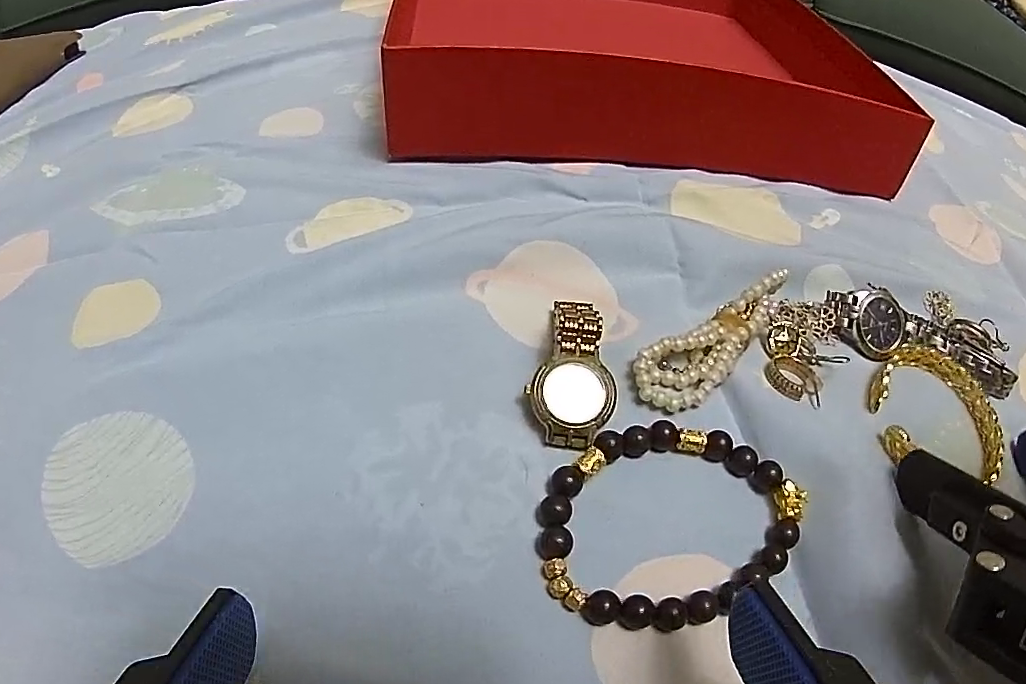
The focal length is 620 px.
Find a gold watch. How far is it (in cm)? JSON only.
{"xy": [571, 392], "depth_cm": 15.8}
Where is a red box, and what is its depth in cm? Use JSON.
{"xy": [649, 76], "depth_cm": 19.5}
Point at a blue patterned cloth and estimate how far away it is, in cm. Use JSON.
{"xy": [166, 343], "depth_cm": 17.0}
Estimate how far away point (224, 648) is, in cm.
10.0
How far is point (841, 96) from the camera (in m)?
0.20
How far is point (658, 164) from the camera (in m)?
0.23
